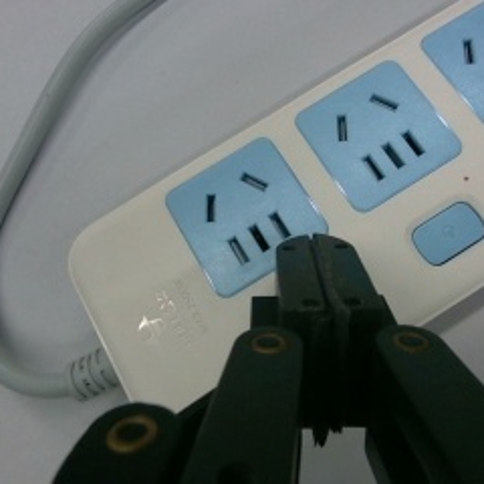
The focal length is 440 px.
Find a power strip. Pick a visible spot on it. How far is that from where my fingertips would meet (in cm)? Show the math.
Where the fingertips would meet: pixel (313, 271), depth ≈ 11.4 cm
Power strip: pixel (456, 150), depth ≈ 11.6 cm
Forward = object depth − fingertip depth = 11.6 − 11.4 = 0.2 cm
Right of the fingertips ≈ 3.8 cm
Down from the fingertips ≈ -3.2 cm
Distance = √(forward² + right² + down²) = √(0.2² + 3.8² + (-3.2)²) = 5.0 cm
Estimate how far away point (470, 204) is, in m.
0.113
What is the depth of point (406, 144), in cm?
11.8
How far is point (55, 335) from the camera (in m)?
0.145
